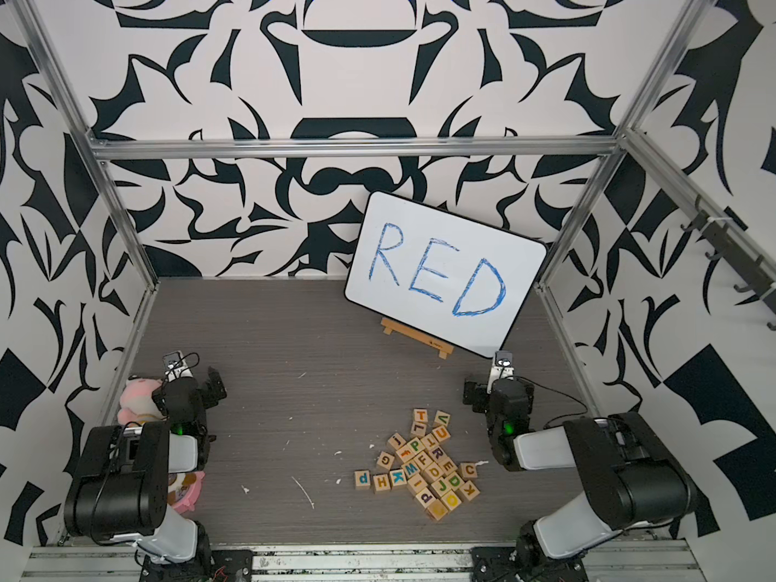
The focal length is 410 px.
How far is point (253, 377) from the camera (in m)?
1.026
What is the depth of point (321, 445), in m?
0.913
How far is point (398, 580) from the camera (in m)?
0.751
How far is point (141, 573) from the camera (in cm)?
74.9
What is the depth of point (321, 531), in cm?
80.7
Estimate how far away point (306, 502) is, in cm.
84.1
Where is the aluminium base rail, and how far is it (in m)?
(272, 571), 0.768 m
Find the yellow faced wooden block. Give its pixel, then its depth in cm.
(436, 510), 80.3 cm
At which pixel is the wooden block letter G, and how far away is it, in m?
(384, 461), 0.859 m
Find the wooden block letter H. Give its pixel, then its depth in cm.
(381, 481), 83.5 cm
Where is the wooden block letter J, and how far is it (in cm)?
(442, 486), 83.2 cm
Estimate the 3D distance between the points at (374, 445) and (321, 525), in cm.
19.8
